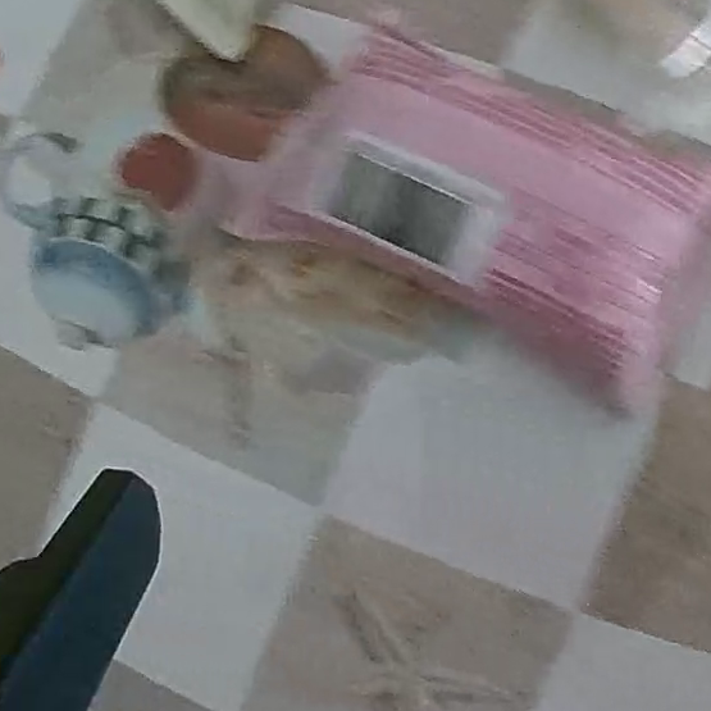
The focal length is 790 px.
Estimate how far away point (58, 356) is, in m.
0.19
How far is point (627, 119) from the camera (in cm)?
20.0
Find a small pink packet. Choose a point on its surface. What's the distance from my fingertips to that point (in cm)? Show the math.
Where the fingertips would meet: at (447, 470), depth ≈ 13.1 cm
Small pink packet: at (583, 236), depth ≈ 15.9 cm
Ahead = object depth − fingertip depth = 15.9 − 13.1 = 2.8 cm
Right of the fingertips ≈ 2.8 cm
Down from the fingertips ≈ -4.1 cm
Straight-line distance = √(ahead² + right² + down²) = √(2.8² + 2.8² + (-4.1)²) = 5.7 cm
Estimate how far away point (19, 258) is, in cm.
19.9
